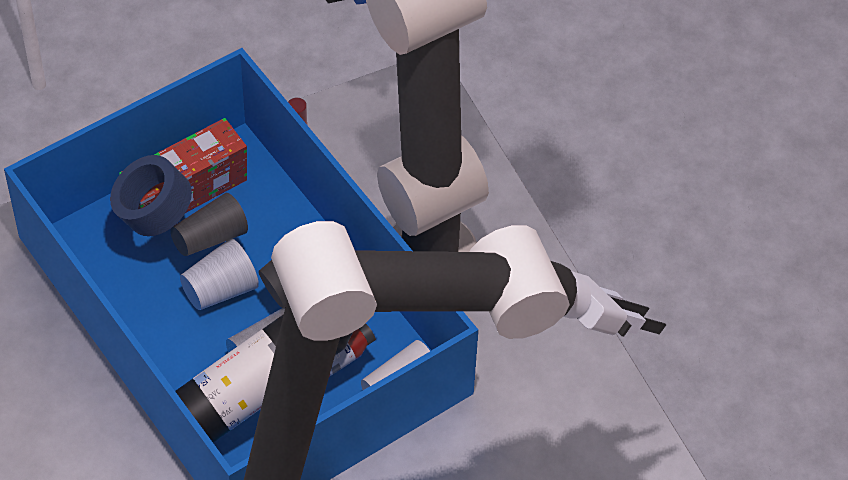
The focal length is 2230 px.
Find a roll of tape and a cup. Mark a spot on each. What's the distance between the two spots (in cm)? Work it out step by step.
Roll of tape: at (140, 184), depth: about 321.8 cm
Cup: at (219, 276), depth: about 318.8 cm
Difference in the image plane: about 17.6 cm
Depth difference = 321.8 - 318.8 = 3.0 cm
Total distance = sqrt(difference in the image plane^2 + depth difference^2) = sqrt(17.6^2 + 3.0^2) = 17.9 cm
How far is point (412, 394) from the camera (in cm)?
305.2
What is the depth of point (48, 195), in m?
3.264
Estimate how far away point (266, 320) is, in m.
3.152
